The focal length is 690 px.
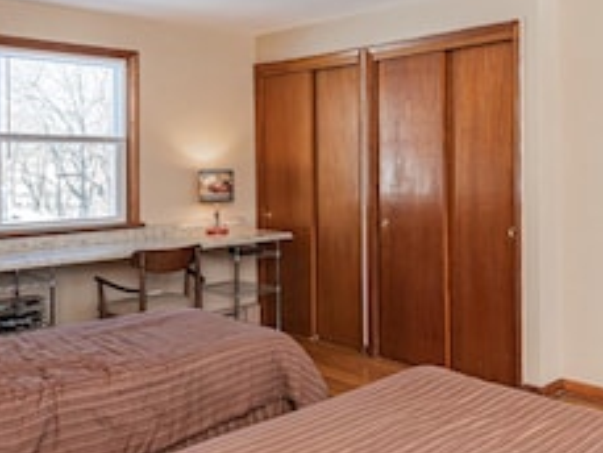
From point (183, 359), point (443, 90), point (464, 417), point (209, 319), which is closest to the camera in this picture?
point (464, 417)

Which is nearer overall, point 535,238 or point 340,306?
point 535,238

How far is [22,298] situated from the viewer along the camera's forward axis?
184 inches

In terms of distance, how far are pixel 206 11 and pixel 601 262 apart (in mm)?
3122

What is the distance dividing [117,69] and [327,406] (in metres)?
3.77

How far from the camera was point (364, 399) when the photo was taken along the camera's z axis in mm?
2196

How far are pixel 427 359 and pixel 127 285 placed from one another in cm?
216

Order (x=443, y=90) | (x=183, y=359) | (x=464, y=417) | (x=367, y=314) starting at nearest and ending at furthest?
(x=464, y=417)
(x=183, y=359)
(x=443, y=90)
(x=367, y=314)

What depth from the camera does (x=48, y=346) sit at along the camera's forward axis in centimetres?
310

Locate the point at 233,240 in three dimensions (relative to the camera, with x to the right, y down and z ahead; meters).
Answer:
(-0.41, 0.09, 5.05)

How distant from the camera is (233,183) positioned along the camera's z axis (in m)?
5.72

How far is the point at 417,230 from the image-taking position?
445cm

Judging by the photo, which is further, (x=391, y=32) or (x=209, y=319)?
(x=391, y=32)

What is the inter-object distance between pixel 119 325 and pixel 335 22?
269 cm

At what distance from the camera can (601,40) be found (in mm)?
3415

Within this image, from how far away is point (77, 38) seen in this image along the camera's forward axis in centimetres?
505

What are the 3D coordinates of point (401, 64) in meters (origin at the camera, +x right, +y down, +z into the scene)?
(0.67, -1.06, 4.46)

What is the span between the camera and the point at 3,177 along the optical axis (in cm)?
497

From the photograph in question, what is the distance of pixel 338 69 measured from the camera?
16.4 ft

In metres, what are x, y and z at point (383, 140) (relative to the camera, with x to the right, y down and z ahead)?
(0.58, -0.58, 4.65)

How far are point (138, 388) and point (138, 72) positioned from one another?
3104mm

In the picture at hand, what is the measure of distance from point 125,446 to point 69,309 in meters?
2.57

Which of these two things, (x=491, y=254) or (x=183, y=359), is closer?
(x=183, y=359)
